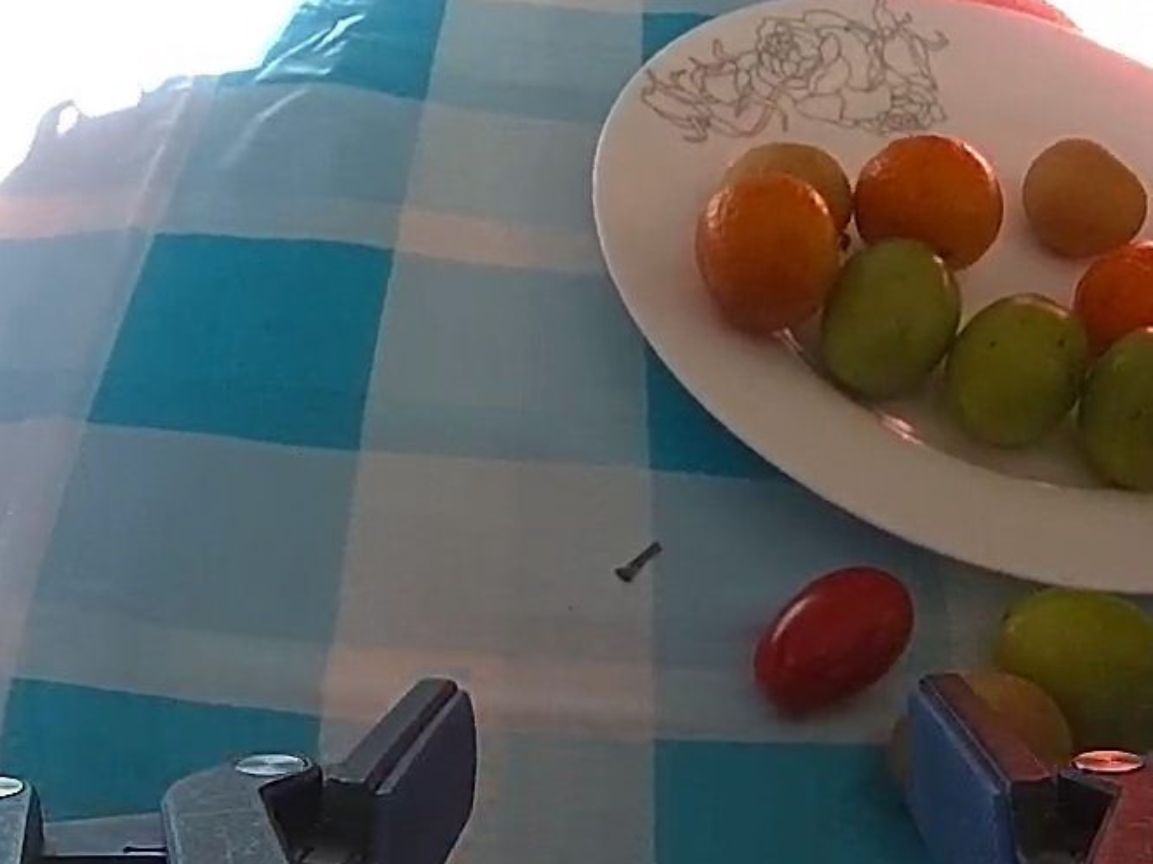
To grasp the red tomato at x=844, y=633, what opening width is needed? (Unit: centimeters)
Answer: 2.0cm.
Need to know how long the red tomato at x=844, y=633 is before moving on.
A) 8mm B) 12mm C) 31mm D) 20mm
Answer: C
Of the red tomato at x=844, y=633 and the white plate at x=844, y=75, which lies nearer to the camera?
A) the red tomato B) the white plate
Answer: A
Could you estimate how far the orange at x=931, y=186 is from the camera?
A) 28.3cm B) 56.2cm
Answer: A
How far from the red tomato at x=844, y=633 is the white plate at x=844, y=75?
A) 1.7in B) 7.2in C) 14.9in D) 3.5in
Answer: B
